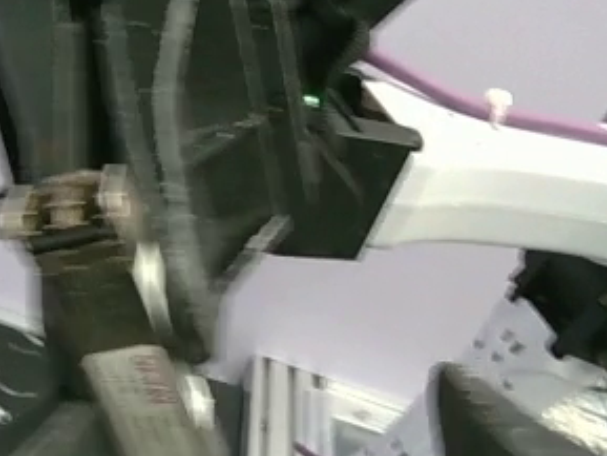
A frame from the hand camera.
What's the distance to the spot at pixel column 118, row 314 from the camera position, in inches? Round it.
5 inches
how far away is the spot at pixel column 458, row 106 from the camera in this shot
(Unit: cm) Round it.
36 centimetres
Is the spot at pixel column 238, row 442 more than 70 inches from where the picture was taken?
no
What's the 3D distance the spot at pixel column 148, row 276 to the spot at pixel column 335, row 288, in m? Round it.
0.74 metres
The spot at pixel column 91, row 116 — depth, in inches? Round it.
5 inches
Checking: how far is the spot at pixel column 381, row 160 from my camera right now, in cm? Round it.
31 centimetres
